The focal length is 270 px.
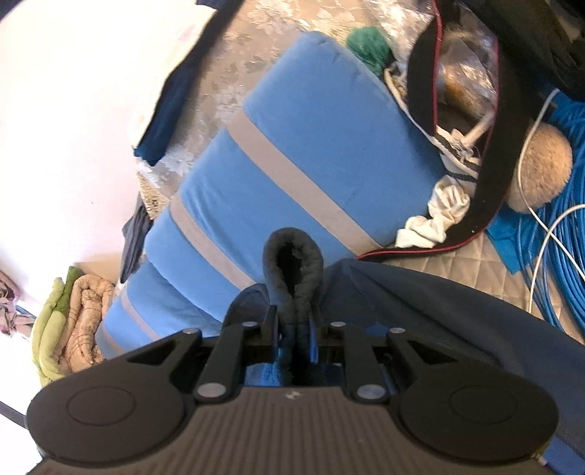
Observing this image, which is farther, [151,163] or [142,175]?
[142,175]

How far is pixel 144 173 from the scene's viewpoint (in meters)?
0.552

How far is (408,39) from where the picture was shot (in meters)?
0.241

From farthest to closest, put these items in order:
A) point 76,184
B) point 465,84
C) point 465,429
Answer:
1. point 76,184
2. point 465,84
3. point 465,429

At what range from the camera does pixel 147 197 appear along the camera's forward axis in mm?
589

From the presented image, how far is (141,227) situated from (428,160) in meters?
0.662

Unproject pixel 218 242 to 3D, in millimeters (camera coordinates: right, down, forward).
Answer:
(-134, -10, 489)

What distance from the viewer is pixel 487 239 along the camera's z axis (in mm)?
311

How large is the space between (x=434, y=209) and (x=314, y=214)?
188mm

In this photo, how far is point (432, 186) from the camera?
1.205 feet

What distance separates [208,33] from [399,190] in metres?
0.410

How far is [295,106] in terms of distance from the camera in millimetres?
348

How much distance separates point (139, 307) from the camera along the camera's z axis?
657 millimetres

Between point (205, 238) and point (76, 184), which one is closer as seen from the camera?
point (205, 238)

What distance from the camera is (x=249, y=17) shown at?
339mm

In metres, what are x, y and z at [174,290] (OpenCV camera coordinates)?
(-0.293, 0.107, 0.631)

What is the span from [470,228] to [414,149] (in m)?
0.137

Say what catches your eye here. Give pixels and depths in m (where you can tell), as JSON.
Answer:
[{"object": "fuzzy beige ball", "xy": [545, 172]}, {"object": "light-blue cushion", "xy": [311, 146], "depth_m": 0.370}, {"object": "crumpled white cloth", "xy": [435, 216], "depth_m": 0.355}, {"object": "pale patterned cover", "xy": [234, 59], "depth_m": 0.393}]
